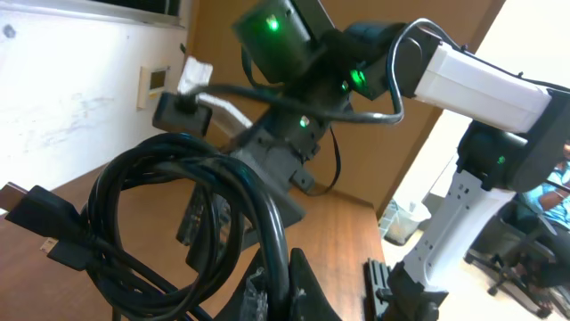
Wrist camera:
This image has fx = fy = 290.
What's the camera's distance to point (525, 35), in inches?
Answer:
Point (525, 35) sits about 83.4 in away.
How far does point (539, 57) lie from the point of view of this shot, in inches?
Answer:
Looks like 84.6 in.
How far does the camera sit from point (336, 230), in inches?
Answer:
I'd estimate 32.6 in.
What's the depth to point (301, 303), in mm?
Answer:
Around 61 mm.
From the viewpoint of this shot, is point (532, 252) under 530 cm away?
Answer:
Yes
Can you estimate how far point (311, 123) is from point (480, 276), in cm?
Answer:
That's roughly 300.9 cm.
